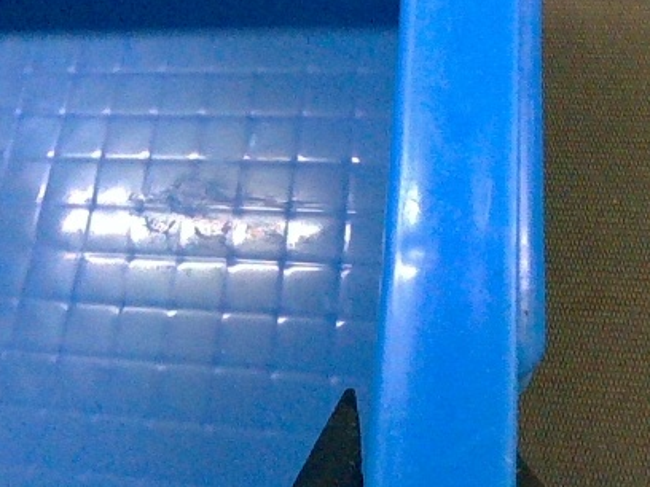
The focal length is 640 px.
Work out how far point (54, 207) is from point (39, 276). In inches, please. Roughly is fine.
1 in.

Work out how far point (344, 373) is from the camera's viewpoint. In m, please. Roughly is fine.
0.23 m.

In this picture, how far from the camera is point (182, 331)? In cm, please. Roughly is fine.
24 cm.

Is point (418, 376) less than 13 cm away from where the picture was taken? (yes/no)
Yes.

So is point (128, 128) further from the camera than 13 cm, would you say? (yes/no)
Yes.

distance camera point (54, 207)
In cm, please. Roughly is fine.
27 cm.

